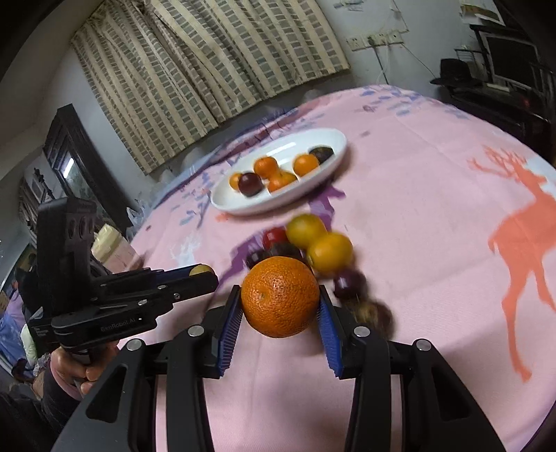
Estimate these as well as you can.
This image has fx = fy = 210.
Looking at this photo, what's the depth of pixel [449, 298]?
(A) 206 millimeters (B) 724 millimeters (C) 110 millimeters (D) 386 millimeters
C
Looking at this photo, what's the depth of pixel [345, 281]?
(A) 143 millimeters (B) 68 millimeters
A
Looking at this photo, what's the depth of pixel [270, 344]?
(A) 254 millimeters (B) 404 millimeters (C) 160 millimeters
C
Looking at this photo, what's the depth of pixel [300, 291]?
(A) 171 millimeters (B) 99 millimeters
B
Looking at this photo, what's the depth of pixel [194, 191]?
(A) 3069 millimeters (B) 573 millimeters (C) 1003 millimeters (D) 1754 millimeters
B
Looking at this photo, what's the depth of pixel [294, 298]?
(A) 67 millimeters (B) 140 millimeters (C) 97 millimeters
C
